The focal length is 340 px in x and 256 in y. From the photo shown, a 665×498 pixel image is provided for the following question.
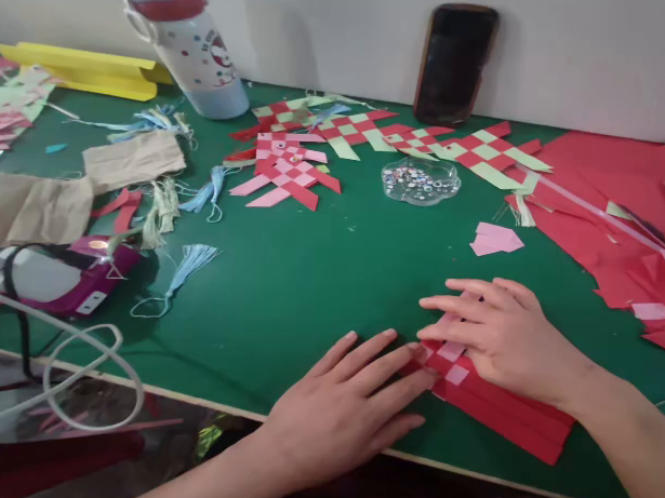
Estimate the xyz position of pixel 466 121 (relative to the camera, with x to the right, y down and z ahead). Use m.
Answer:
(0.199, -0.246, 0.474)

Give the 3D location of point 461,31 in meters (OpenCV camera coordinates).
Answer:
(0.154, -0.339, 0.384)

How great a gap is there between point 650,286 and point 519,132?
0.318 meters

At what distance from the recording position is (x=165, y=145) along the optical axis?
50.8cm

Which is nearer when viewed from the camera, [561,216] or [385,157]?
[561,216]

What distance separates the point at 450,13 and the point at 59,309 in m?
0.575

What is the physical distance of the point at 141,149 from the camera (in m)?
0.510

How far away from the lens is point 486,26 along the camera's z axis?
373 millimetres

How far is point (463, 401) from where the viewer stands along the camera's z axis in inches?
10.81

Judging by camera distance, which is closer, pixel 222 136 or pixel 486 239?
pixel 486 239

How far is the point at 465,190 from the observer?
407 millimetres

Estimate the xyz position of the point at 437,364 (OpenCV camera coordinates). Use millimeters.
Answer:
(97, 138, 295)

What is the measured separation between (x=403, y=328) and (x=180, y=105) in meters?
0.559

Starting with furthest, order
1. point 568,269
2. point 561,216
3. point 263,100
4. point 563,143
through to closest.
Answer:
point 263,100, point 563,143, point 561,216, point 568,269

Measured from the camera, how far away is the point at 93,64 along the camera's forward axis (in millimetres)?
573

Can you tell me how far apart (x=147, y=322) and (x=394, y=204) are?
30.9cm

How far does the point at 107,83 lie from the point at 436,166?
53.2 centimetres

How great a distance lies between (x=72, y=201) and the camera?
1.489 feet

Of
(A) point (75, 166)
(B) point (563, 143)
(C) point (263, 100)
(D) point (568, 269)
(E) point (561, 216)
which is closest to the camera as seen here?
(D) point (568, 269)

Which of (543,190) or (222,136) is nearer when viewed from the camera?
(543,190)

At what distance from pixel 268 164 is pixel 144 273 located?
0.744 ft

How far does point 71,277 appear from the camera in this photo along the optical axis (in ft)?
1.193

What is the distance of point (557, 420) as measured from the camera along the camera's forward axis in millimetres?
254
